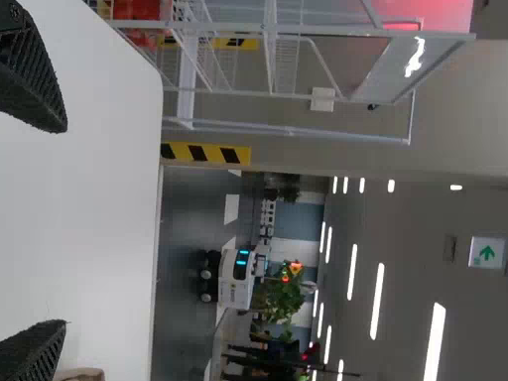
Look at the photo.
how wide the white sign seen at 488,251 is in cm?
roughly 24 centimetres

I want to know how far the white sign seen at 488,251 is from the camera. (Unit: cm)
roughly 286 centimetres

